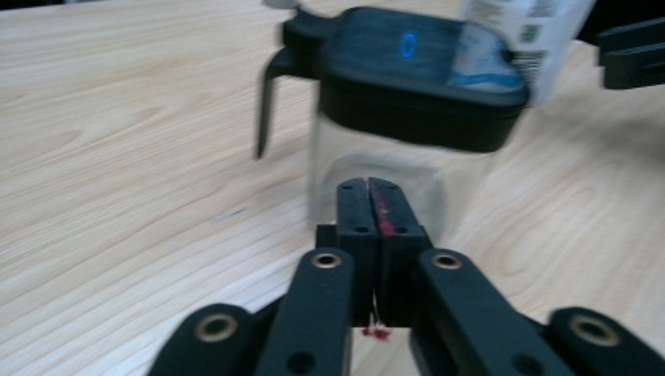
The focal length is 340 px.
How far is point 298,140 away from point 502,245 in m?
0.134

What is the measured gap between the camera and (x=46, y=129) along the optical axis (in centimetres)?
20.7

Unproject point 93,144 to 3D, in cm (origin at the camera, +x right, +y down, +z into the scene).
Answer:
(-14.1, -2.5, 20.0)

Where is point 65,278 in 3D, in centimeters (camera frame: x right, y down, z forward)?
(-11.2, 3.8, 14.1)

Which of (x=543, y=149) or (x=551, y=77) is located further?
(x=551, y=77)

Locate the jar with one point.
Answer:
(392, 157)

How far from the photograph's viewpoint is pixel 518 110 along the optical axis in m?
0.109

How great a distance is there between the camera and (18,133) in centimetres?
20.1

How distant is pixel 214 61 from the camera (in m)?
0.287

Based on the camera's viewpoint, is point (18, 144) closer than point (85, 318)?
No

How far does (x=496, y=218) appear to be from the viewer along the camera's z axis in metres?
0.188

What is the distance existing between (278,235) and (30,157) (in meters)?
0.150

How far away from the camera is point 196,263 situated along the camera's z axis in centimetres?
15.2

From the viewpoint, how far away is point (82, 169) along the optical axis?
0.607 ft

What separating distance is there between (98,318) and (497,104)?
6.48 inches

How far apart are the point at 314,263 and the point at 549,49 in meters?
0.264

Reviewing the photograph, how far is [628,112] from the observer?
294 mm
